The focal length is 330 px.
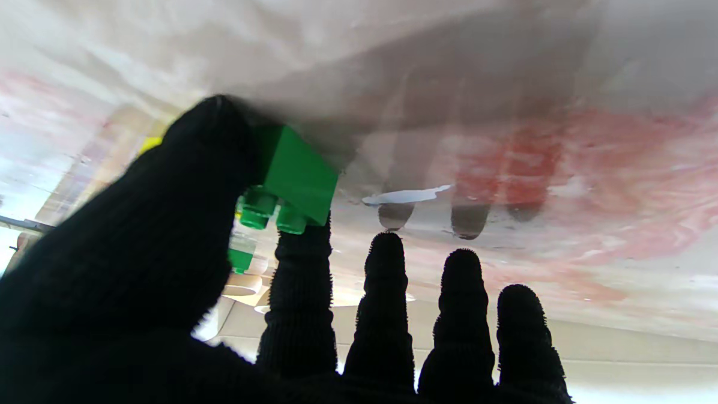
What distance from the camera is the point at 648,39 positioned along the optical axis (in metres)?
0.05

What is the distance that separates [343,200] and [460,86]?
8.7 centimetres

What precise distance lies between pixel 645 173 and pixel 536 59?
0.05 metres

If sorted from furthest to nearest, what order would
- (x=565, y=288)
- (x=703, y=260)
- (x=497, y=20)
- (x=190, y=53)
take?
(x=565, y=288) > (x=703, y=260) > (x=190, y=53) > (x=497, y=20)

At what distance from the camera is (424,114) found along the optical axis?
81 millimetres

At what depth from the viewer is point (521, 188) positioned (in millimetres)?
105

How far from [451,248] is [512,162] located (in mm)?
100

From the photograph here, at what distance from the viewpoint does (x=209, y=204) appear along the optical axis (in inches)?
2.59

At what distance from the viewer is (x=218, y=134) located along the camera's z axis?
0.262 feet

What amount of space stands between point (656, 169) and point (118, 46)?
13.8cm

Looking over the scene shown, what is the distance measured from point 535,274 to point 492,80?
174 millimetres

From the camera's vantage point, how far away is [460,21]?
0.06 meters

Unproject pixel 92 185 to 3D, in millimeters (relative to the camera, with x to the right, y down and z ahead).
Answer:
(-173, -11, 214)

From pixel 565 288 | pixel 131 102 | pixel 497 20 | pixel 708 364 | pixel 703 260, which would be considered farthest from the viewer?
pixel 708 364

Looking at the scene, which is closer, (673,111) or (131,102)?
(673,111)

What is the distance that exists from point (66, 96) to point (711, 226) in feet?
0.71

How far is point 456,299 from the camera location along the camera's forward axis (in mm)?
146

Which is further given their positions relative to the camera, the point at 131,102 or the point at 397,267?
the point at 397,267

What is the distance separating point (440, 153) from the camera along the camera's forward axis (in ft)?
0.32

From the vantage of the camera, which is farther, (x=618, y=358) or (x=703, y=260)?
(x=618, y=358)

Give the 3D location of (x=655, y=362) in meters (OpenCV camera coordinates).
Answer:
(0.281, 0.153, 0.302)

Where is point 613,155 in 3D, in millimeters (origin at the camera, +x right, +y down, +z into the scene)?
(63, -12, 80)

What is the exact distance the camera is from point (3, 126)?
5.77 inches
